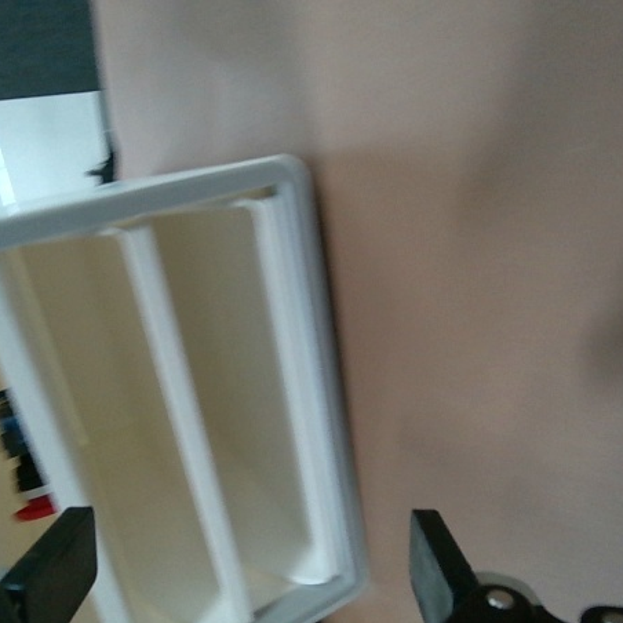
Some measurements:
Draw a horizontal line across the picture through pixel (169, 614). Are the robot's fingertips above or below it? above
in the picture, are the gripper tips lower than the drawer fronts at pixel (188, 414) yep
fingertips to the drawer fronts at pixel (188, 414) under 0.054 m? nope
